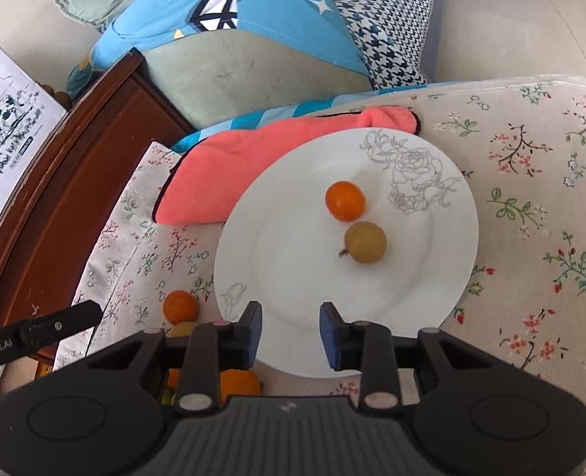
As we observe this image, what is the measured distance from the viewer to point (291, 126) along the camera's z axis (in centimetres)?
30.9

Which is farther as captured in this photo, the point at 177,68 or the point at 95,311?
the point at 177,68

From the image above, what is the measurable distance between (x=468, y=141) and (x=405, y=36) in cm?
40.3

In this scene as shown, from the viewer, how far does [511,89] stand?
0.733 ft

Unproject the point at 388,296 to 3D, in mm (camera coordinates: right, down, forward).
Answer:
(60, 37, 191)

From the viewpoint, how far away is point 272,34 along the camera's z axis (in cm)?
29.8

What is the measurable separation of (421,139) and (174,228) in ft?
0.938

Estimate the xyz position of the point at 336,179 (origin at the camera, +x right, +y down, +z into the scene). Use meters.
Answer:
(0.037, -0.050, 0.264)

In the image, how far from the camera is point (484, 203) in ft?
0.633

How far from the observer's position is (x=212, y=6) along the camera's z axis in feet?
0.920

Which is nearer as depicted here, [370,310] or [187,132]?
[370,310]

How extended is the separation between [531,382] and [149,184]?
0.471 meters

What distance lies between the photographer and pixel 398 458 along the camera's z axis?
41 millimetres

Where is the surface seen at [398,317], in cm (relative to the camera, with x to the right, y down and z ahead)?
(6.3, 4.7, 17.6)

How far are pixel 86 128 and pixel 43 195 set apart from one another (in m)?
0.114

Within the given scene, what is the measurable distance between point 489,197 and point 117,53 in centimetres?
55.7

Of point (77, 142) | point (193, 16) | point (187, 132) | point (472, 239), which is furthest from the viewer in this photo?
point (187, 132)

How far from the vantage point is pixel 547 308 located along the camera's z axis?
13.9 cm

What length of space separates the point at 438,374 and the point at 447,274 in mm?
124

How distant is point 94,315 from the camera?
0.611 feet

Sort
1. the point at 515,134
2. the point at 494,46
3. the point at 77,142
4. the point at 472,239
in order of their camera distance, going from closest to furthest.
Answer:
1. the point at 472,239
2. the point at 515,134
3. the point at 77,142
4. the point at 494,46

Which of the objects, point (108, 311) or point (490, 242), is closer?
point (490, 242)

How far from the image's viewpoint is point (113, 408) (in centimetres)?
4.9
